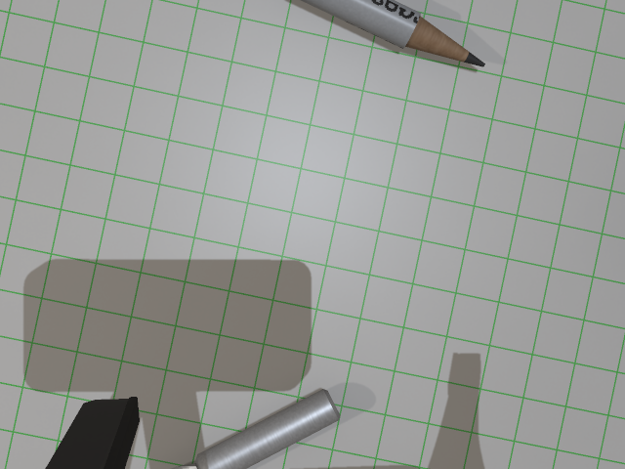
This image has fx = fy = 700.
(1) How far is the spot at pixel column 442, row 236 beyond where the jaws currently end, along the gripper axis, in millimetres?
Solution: 101 millimetres
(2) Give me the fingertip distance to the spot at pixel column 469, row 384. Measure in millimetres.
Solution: 107 millimetres
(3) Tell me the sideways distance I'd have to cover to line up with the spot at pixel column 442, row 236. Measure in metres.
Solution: Right by 0.030 metres
